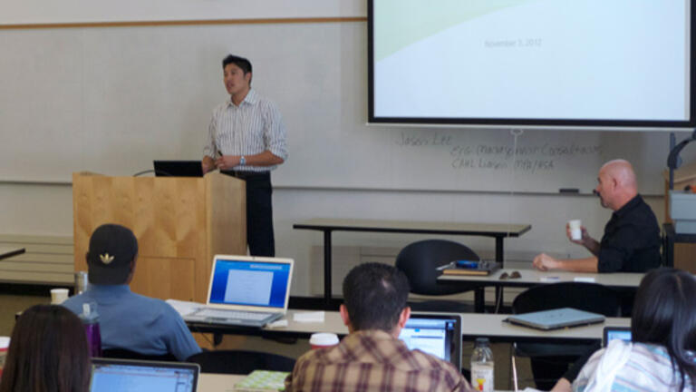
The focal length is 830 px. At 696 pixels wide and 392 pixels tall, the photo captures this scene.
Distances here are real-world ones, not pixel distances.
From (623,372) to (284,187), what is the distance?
4805 mm

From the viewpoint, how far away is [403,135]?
645 centimetres

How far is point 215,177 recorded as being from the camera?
16.5ft

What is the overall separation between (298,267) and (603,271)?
294 cm

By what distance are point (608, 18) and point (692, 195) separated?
172 cm

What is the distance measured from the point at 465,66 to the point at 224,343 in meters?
2.61

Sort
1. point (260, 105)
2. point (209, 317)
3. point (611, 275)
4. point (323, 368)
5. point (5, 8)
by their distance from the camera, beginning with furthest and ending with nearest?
1. point (5, 8)
2. point (260, 105)
3. point (611, 275)
4. point (209, 317)
5. point (323, 368)

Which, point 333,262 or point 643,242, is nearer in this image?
point 643,242

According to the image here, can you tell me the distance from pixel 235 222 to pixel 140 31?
2.34 meters

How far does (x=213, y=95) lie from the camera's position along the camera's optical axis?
673 centimetres

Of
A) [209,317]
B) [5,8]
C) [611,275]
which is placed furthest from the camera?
[5,8]

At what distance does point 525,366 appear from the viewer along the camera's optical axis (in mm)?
5270

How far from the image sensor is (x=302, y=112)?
6590 millimetres

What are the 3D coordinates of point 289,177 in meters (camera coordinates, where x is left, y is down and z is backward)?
(0.47, -0.15, -6.66)

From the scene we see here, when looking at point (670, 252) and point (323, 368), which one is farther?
point (670, 252)

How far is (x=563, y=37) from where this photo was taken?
5.80 meters

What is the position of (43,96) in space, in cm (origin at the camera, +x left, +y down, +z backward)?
(260, -85, -707)

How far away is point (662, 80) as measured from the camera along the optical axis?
5.60 metres

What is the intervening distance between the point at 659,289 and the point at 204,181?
3.30 metres

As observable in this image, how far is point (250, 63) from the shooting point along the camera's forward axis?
21.5ft

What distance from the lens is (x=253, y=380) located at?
8.57ft

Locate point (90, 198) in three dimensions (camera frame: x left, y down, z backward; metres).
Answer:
(1.58, 0.01, -5.09)

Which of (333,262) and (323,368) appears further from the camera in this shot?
(333,262)
